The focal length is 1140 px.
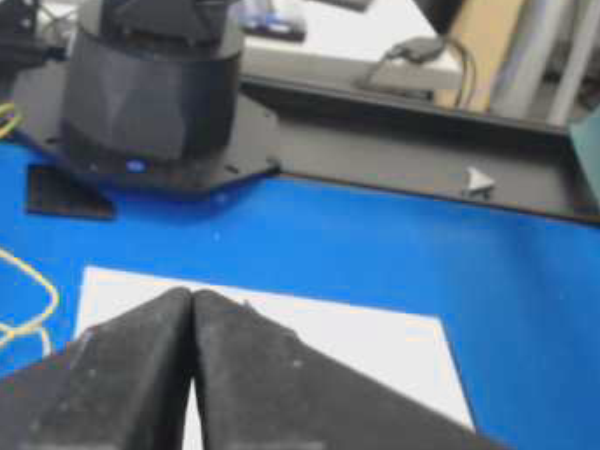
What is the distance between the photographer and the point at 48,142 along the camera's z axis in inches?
28.35

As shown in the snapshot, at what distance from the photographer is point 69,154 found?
0.709 meters

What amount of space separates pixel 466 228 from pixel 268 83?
214 mm

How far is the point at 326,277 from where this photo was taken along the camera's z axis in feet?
2.292

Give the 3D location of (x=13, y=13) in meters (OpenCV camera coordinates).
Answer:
(-0.230, -0.170, 0.904)

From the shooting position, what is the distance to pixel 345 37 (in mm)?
1125

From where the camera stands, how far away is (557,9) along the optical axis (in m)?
2.569

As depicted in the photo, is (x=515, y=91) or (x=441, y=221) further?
(x=515, y=91)

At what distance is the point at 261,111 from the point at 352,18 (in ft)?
1.227

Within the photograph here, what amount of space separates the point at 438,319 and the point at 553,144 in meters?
0.294

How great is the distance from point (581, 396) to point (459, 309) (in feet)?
0.307

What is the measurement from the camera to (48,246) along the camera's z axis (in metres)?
0.671

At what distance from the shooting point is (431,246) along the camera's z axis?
75.4 cm

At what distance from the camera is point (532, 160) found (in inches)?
35.63

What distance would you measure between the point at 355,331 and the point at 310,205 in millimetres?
153

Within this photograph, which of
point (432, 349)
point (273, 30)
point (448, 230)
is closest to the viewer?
point (432, 349)

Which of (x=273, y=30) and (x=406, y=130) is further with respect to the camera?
(x=273, y=30)

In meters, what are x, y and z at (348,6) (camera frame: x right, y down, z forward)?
(0.050, -0.229, 1.210)

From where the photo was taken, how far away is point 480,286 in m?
0.718

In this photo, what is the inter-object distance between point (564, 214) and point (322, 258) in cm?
20.4

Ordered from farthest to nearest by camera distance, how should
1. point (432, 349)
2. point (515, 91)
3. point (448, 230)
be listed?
1. point (515, 91)
2. point (448, 230)
3. point (432, 349)

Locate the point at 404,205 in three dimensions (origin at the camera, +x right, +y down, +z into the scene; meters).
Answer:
(0.072, -0.013, 0.800)

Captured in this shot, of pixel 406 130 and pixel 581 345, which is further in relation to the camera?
pixel 406 130
